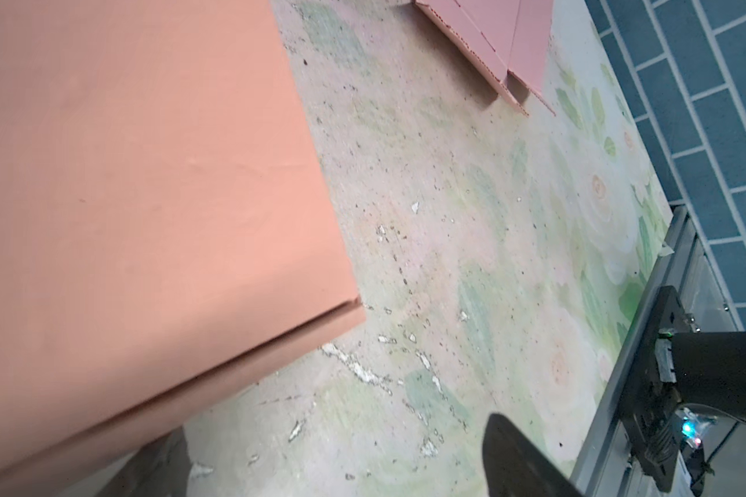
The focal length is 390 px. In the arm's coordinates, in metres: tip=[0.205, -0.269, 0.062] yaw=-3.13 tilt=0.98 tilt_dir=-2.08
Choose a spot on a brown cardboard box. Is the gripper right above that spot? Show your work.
Brown cardboard box: at (98, 255)
Spot straight below the gripper: (233, 412)
Offset right in the picture ≈ -0.053 m
Offset up in the picture ≈ 0.038 m
Picture right, in the arm's axes = (cos(yaw), sin(yaw)) = (cos(-3.13), sin(-3.13)) = (-1.000, -0.012)
Picture up, in the arm's axes = (-sin(yaw), cos(yaw)) = (0.012, -1.000)
Move = offset right · picture right + offset up · picture up = -0.053 · (-1.000, -0.012) + 0.038 · (0.012, -1.000) = (0.053, -0.037) m
Goal = tip + move = (0.205, -0.269) + (0.053, -0.037) = (0.258, -0.306) m
Distance to move = √(0.053² + (-0.037)²) = 0.065 m
Lined up (within 0.02 m)? 0.065 ≥ 0.02, so no
